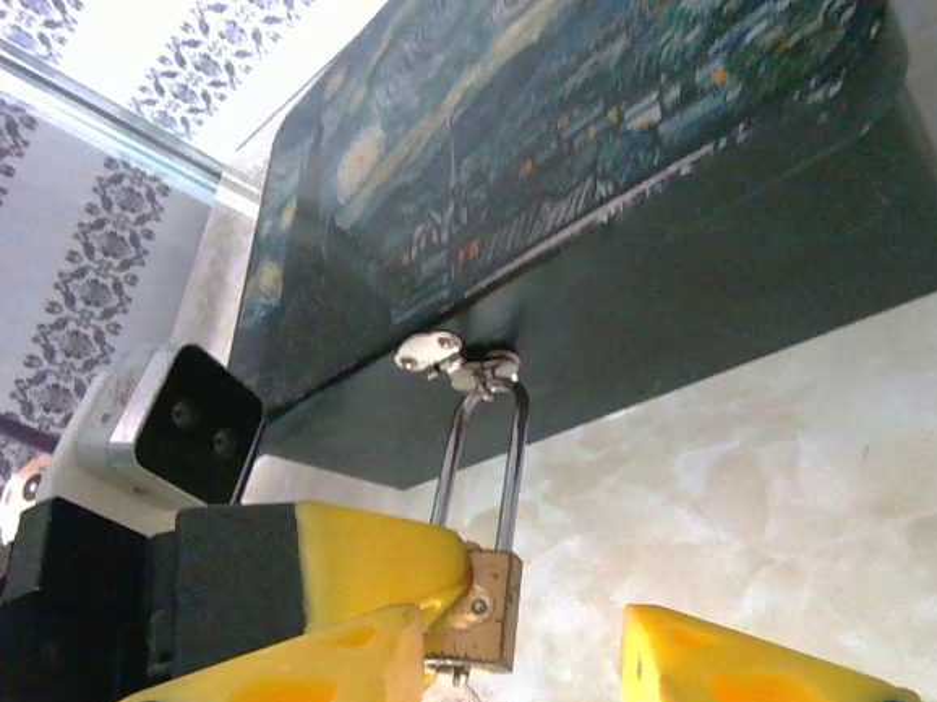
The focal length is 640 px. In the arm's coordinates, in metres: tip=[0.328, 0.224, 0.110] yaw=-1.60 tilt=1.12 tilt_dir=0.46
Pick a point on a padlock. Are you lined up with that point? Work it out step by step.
Padlock: pixel (474, 636)
Going straight down, the gripper lands at: (801, 668)
Offset right in the picture ≈ -0.042 m
Offset up in the picture ≈ 0.006 m
Picture right, in the arm's axes = (cos(yaw), sin(yaw)) = (cos(-1.60), sin(-1.60)) = (-0.029, -1.000)
Picture up, in the arm's axes = (-sin(yaw), cos(yaw)) = (1.000, -0.029)
Move = offset right · picture right + offset up · picture up = -0.042 · (-0.029, -1.000) + 0.006 · (1.000, -0.029) = (0.007, 0.042) m
Goal = tip + move = (0.328, 0.224) + (0.007, 0.042) = (0.335, 0.266) m
Length of the move = √(0.007² + 0.042²) = 0.043 m
Lined up (within 0.02 m)? 0.043 ≥ 0.02, so no
